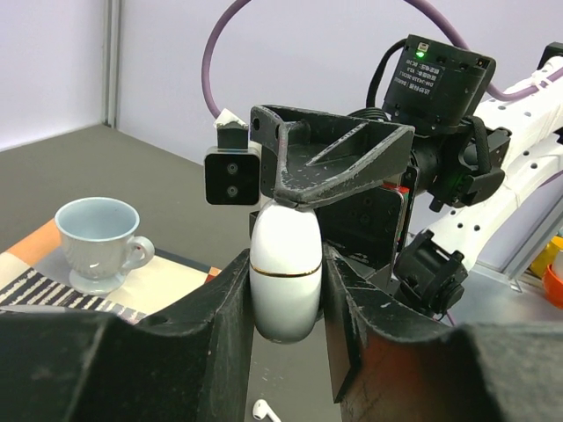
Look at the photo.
Between pixel [316, 236] and pixel [182, 180], the one closer to the camera is pixel [316, 236].
In this photo, of pixel [354, 176] and pixel [358, 34], the one closer to the camera is pixel [354, 176].
Relative to the camera, pixel [55, 133] sits at a depth of 733 mm.
